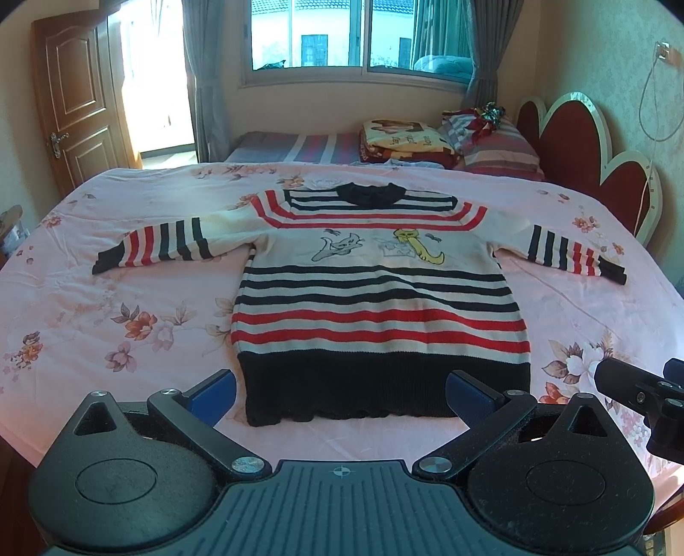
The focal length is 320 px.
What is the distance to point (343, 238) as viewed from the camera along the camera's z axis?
22.81 inches

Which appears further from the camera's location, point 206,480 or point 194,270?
point 194,270

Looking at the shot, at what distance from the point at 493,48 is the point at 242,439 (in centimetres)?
244.7

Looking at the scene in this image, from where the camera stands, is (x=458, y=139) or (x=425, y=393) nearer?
(x=425, y=393)

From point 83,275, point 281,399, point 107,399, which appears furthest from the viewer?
point 83,275

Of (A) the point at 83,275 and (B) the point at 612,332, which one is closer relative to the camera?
(B) the point at 612,332

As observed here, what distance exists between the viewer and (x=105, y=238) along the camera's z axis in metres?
0.582

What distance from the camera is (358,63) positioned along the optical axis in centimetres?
183.0

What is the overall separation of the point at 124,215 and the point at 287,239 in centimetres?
47.4

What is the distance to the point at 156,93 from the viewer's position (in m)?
2.222

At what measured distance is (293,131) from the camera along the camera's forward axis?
2027mm

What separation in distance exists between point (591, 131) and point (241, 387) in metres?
1.849

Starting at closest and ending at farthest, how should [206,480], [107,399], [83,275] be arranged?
[206,480], [107,399], [83,275]

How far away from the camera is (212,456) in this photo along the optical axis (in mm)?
65

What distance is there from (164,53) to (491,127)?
9.141 ft

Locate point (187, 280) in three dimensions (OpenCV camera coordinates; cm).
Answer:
(-26.3, -2.9, 49.2)

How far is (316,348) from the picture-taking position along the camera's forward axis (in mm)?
400

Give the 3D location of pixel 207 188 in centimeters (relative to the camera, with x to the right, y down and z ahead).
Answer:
(-35.4, -28.6, 74.9)

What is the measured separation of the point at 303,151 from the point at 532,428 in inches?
75.68

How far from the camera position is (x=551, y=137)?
147.0 cm

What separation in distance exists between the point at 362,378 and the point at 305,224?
34.7 centimetres

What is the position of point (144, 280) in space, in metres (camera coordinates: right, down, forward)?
(-0.351, -0.031, 0.484)

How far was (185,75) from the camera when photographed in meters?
1.663
